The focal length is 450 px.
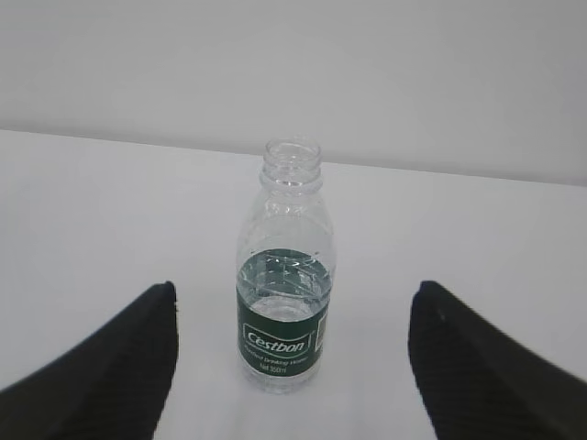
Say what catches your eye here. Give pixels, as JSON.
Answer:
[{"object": "Nongfu Spring water bottle", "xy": [282, 312]}]

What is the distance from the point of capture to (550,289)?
15.45 inches

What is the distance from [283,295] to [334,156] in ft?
1.128

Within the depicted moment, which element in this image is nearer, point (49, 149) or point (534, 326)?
point (534, 326)

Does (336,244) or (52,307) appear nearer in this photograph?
(52,307)

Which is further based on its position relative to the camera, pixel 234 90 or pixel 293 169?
pixel 234 90

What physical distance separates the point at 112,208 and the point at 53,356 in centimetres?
17.2

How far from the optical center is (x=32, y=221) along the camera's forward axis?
433mm

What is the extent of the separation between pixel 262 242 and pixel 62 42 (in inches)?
16.40

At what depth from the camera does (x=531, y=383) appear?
72 millimetres

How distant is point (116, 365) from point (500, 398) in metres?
0.066

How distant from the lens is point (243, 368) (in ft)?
1.004

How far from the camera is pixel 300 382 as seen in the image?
299mm

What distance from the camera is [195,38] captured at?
0.493 meters

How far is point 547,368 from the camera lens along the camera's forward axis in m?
0.077

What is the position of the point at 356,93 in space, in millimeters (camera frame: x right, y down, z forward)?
(69, -126, 514)

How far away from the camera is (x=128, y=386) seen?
0.288ft

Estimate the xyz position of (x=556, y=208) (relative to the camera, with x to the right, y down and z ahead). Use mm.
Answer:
(282, 6, 491)
